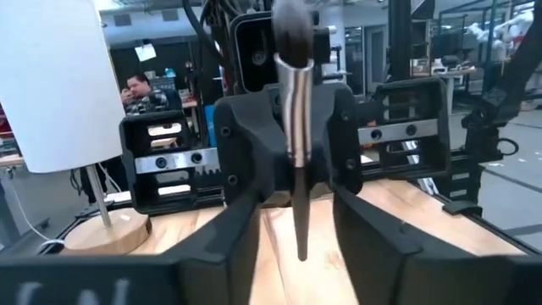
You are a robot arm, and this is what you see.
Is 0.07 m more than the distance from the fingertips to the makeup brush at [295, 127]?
yep
